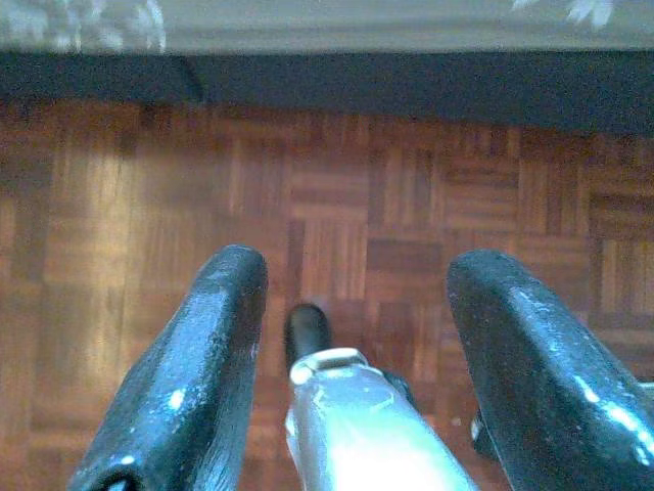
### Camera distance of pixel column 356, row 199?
The camera is 679 millimeters from pixel column 356, row 199.

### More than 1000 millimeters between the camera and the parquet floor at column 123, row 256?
No

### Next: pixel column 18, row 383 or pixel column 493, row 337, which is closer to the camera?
Pixel column 493, row 337 is closer to the camera.

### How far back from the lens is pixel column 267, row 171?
Somewhere near 673 millimeters.

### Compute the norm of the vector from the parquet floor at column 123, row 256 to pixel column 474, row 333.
Roughly 660 millimeters in a straight line.

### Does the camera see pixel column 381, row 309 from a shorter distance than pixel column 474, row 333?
No

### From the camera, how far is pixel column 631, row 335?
Roughly 693 millimeters from the viewpoint.

